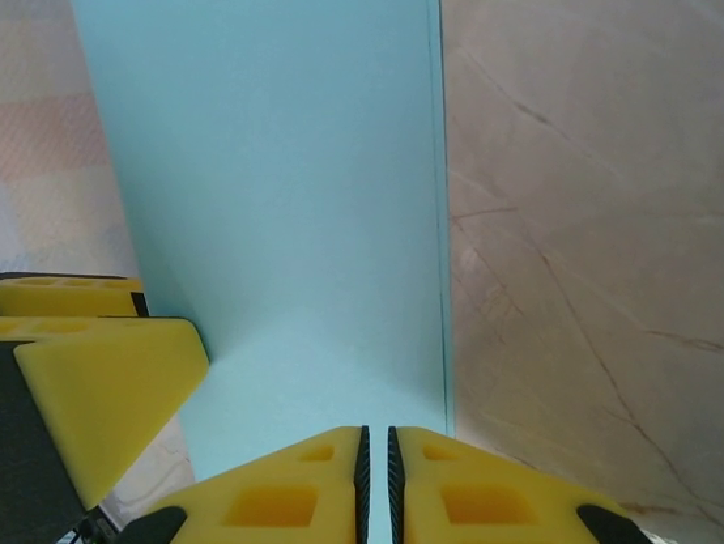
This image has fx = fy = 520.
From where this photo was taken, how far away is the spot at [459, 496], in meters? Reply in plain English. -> Roughly 0.070m.
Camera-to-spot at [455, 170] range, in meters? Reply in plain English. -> That's 0.079m.
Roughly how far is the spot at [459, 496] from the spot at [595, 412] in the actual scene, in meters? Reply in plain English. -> 0.025m or so.
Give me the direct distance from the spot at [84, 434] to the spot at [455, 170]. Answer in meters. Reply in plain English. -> ~0.087m
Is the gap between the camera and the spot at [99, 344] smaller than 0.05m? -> no
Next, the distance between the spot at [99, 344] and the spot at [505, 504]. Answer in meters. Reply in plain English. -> 0.084m or so.
